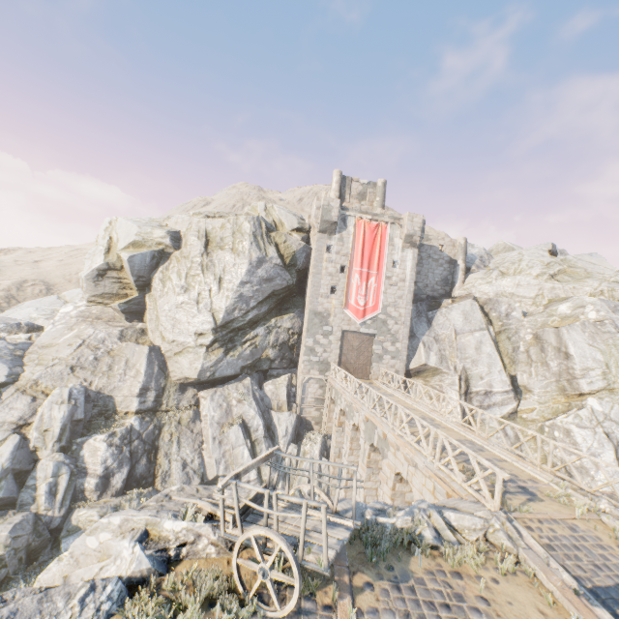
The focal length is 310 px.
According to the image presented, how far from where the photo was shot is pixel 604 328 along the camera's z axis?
74.1 ft

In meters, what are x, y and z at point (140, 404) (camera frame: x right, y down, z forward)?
(-11.76, 6.64, 21.56)

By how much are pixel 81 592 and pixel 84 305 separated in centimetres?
2878

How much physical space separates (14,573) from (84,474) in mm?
4853

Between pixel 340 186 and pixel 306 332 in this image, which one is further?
pixel 340 186

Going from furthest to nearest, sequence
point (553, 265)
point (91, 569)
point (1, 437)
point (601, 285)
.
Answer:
1. point (553, 265)
2. point (601, 285)
3. point (1, 437)
4. point (91, 569)

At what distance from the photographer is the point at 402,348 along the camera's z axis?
88.1ft

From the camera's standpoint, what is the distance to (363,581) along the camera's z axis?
18.0 ft

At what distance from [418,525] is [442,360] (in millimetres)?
22109

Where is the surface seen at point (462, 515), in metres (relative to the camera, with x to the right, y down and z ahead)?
(3.66, 4.94, 7.40)

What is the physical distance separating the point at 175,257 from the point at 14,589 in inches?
990

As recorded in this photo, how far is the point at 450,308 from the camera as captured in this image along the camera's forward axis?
2908 cm

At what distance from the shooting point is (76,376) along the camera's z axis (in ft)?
71.3

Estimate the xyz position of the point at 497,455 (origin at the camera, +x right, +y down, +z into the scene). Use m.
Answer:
(7.43, 5.75, 12.22)

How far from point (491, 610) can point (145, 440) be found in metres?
21.0

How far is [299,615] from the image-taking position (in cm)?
471

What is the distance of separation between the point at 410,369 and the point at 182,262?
71.6 feet

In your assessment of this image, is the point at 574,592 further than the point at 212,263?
No

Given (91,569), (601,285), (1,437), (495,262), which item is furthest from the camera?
(495,262)

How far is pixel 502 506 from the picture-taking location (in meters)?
8.39

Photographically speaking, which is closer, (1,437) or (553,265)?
(1,437)

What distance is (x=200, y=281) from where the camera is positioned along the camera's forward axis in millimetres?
24984

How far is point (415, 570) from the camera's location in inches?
232
